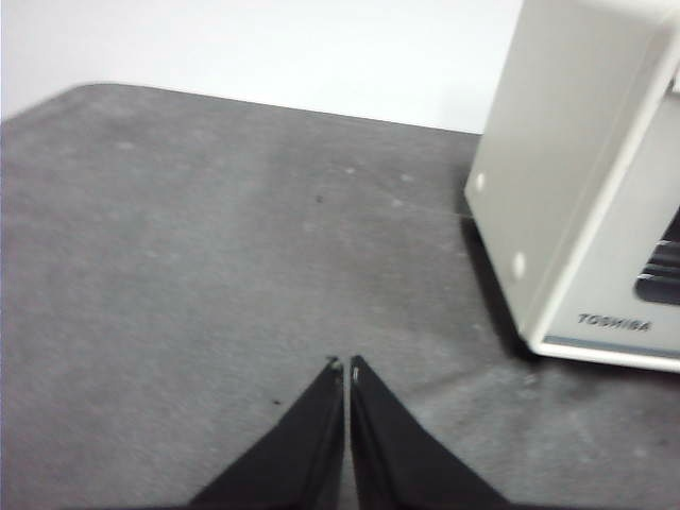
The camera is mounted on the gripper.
Say which is nearer to the lens: the oven located at x=584, y=181 or the spot at pixel x=312, y=41. Answer: Closer: the oven located at x=584, y=181
Say which is nearer to the lens: the spot at pixel x=390, y=179 or the spot at pixel x=238, y=230. Answer: Closer: the spot at pixel x=238, y=230
Say which is nearer to the lens: the spot at pixel x=51, y=91 or the spot at pixel x=633, y=453. Answer: Closer: the spot at pixel x=633, y=453
does the spot at pixel x=435, y=376 sit further than 160 millimeters away from the lens Answer: yes
Looking at this photo, what's the depth of the spot at pixel x=89, y=356? Answer: Around 266 millimeters.
Quick check: how far is the oven located at x=584, y=181 from the spot at pixel x=435, y=376? Answer: 136 millimeters or so.
